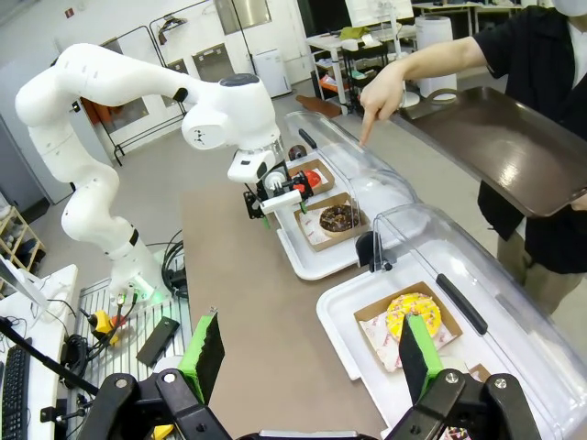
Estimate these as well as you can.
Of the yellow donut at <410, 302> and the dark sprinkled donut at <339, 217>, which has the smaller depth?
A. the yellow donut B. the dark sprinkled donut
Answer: A. the yellow donut
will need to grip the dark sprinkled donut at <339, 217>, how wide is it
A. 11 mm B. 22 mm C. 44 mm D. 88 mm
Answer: D. 88 mm
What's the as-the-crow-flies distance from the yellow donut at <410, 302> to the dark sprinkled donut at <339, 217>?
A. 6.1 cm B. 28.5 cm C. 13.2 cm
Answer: B. 28.5 cm
